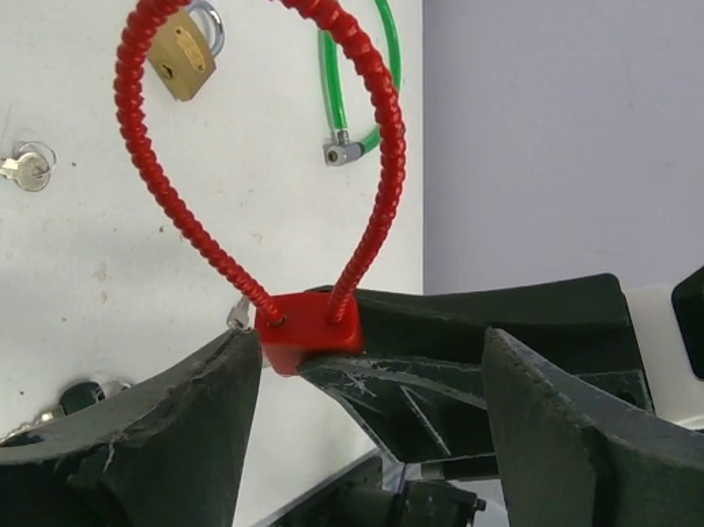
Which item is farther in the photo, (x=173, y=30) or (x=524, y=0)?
(x=524, y=0)

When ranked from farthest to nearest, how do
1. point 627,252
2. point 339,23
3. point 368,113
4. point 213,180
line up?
1. point 627,252
2. point 368,113
3. point 213,180
4. point 339,23

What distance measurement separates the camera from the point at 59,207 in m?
0.290

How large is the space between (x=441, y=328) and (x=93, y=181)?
0.742 feet

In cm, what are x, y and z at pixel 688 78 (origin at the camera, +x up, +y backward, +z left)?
(24.1, -67.9, -43.8)

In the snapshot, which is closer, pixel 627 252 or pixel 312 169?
pixel 312 169

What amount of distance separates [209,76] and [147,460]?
34.3 cm

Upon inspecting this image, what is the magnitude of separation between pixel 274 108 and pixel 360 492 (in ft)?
1.255

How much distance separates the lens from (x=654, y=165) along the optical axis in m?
0.694

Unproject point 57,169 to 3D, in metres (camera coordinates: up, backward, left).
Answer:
(0.050, -0.290, 0.157)

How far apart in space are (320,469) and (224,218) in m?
0.272

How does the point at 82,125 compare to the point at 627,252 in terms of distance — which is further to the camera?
the point at 627,252

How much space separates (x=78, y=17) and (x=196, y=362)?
10.75 inches

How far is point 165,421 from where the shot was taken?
0.085m

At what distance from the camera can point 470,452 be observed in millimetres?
203

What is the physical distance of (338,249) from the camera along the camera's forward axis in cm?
56.5

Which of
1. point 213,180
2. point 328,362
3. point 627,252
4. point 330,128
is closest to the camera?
point 328,362

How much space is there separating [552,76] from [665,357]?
0.660m

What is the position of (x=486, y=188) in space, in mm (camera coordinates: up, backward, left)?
(112, -794, -202)

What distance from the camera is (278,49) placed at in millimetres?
472

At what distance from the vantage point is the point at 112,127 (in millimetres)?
321

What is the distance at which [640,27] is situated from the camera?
0.707 meters

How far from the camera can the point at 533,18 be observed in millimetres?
772
